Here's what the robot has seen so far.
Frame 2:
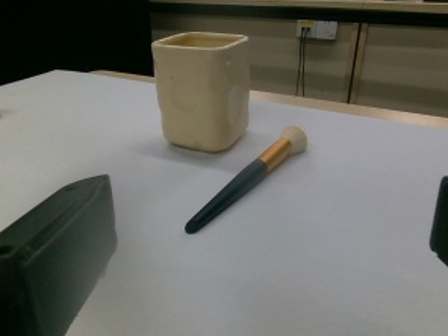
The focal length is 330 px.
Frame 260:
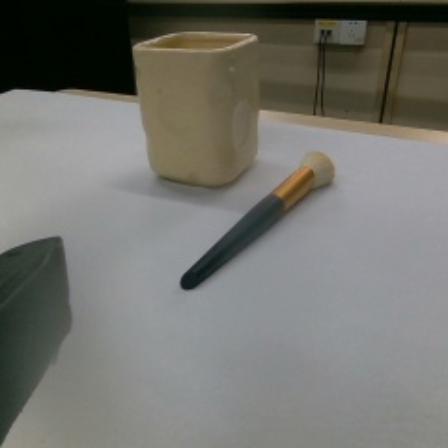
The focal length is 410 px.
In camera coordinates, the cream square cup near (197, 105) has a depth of 12 in.
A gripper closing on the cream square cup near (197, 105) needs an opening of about 4 in.
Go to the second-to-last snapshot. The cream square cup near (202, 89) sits 12 in from the camera.
